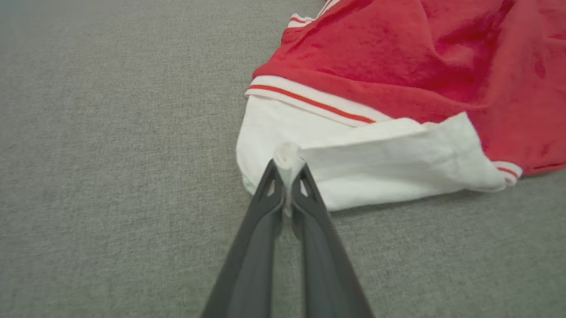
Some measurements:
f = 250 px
**Question:** Let me know the depth of the garment seen at (x=435, y=60).
A. 5.8 inches
B. 4.1 inches
**Answer:** A. 5.8 inches

**Question:** Is it pixel (x=153, y=16) or pixel (x=7, y=190) that's farther from the camera?
A. pixel (x=153, y=16)
B. pixel (x=7, y=190)
**Answer:** A. pixel (x=153, y=16)

**Question:** Estimate the camera's range to pixel (x=38, y=148).
A. 5.5 inches
B. 2.6 inches
**Answer:** A. 5.5 inches

**Question:** Could you work out the distance between pixel (x=7, y=190) and the garment seen at (x=435, y=60)?
A. 5.5 inches
B. 10.1 inches
**Answer:** B. 10.1 inches

**Question:** Could you estimate how far pixel (x=378, y=5) is from the camera?
A. 3.0 inches
B. 6.4 inches
C. 29.4 inches
D. 13.8 inches
**Answer:** B. 6.4 inches

**Question:** For the log: distance between pixel (x=398, y=67) and pixel (x=153, y=16)?
A. 6.2 inches
B. 13.6 inches
C. 20.1 inches
D. 9.1 inches
**Answer:** D. 9.1 inches

